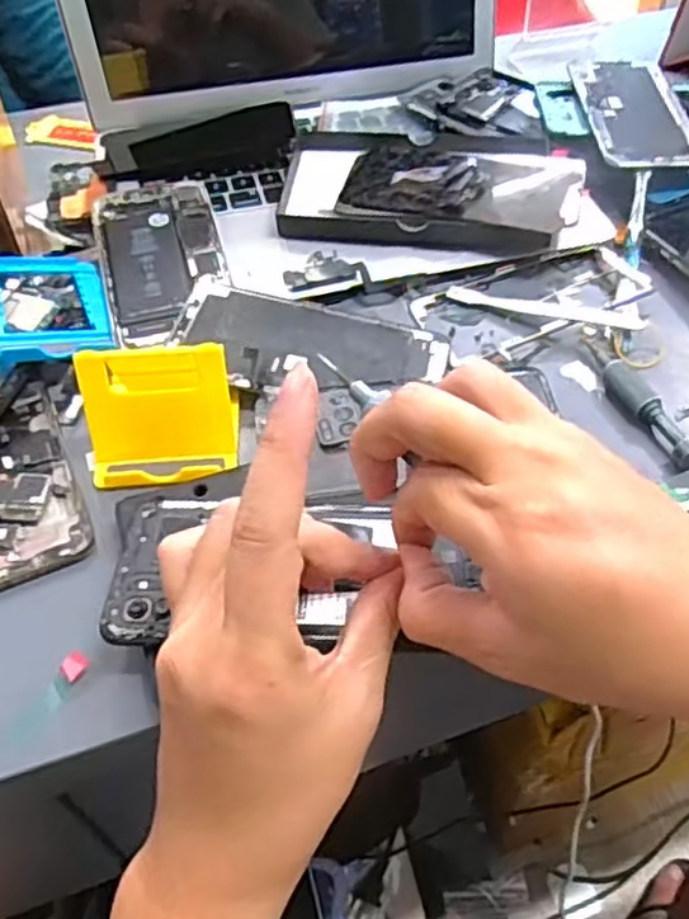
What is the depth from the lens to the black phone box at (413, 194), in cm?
53.5
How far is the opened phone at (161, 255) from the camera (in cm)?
49.0
